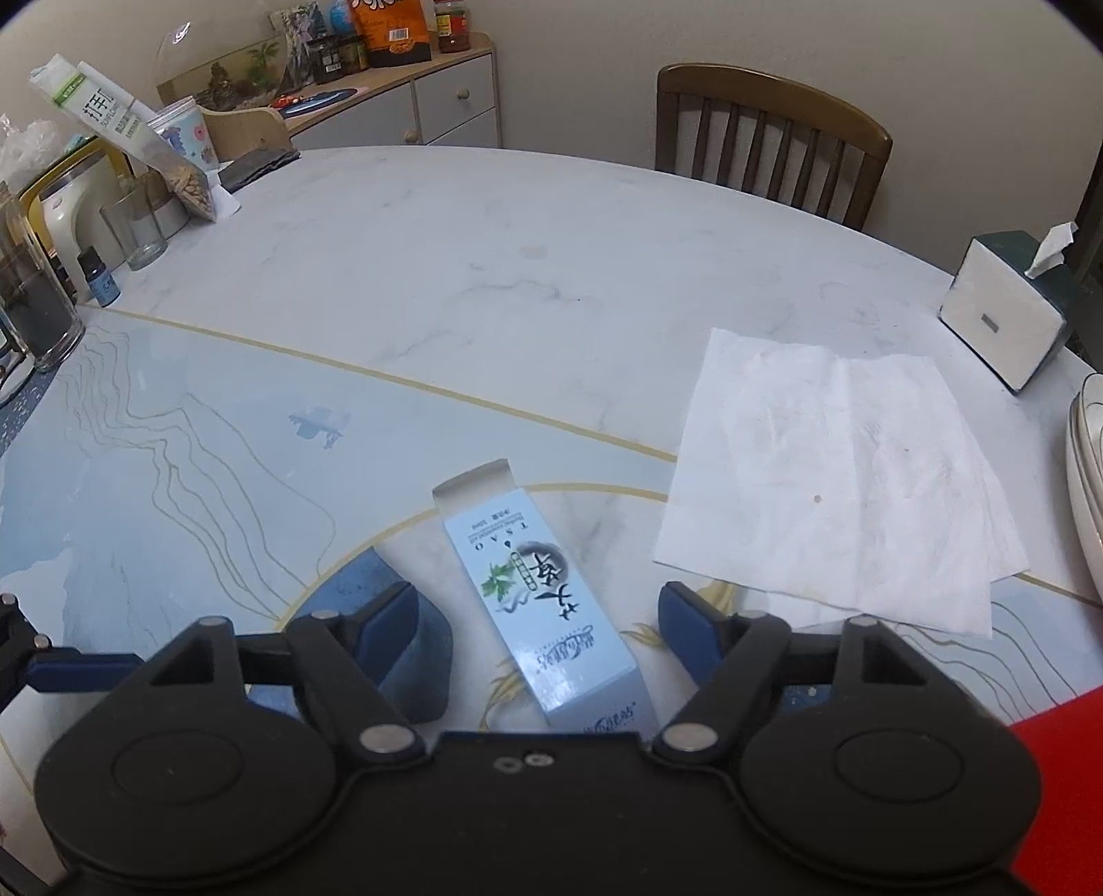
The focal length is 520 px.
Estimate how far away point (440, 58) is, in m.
0.746
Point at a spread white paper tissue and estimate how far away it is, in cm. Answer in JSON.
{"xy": [835, 476], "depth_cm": 20.2}
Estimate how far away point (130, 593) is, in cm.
18.0
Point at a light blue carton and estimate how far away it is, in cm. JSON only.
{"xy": [549, 617], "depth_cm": 14.4}
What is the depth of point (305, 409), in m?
0.240
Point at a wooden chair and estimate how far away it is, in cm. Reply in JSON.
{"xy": [782, 101], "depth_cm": 67.4}
